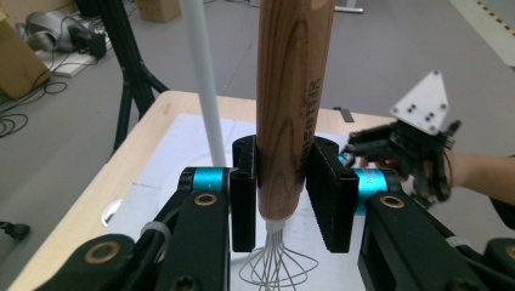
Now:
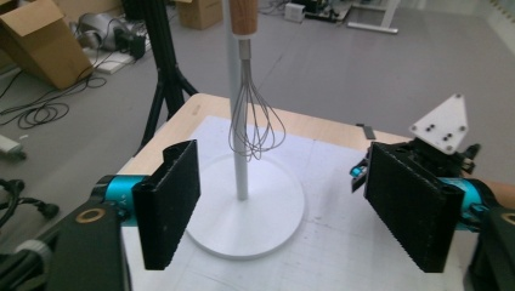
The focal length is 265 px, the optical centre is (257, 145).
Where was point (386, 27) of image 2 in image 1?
[352, 7]
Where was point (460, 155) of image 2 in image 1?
[444, 134]
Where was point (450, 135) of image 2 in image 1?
[431, 114]
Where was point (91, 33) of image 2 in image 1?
[42, 34]
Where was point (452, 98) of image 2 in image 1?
[430, 76]
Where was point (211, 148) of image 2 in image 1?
[187, 148]
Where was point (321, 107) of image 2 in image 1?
hidden
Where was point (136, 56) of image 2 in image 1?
[97, 56]
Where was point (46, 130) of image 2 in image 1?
[4, 144]
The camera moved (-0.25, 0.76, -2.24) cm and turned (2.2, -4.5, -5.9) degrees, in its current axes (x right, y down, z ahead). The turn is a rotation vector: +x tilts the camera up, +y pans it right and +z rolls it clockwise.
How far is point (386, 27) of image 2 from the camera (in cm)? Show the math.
In image 1: (352, 7)
Lens distortion: small
Corrected for the turn = (352, 7) rotated by (-2.2, 4.5, 5.9) degrees = (388, 27)
Shift in x = 388 - 386 = 2 px, too small to triangulate
Estimated depth ≈ 266.4 cm
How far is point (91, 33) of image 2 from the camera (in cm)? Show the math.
In image 1: (42, 34)
Lens distortion: small
Corrected for the turn = (42, 34) rotated by (-2.2, 4.5, 5.9) degrees = (88, 33)
Shift in x = 88 - 91 = -3 px, too small to triangulate
Estimated depth ≈ 190.9 cm
